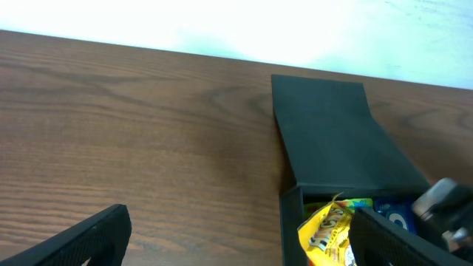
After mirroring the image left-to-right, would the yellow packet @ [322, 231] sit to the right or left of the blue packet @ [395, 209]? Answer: right
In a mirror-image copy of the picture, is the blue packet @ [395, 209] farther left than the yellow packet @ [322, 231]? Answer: yes
